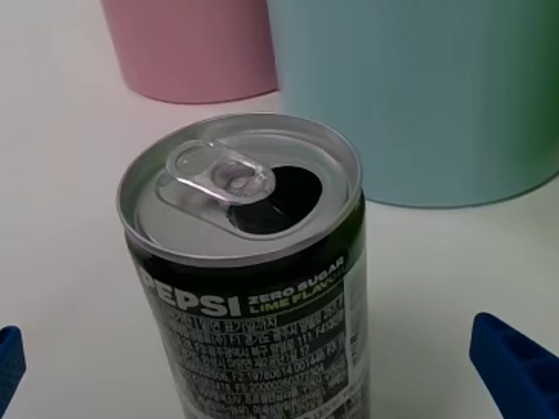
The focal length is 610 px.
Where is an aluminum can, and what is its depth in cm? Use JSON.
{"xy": [252, 318], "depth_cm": 11.6}
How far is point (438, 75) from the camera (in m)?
0.230
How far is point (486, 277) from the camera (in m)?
0.231
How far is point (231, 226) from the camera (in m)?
0.118
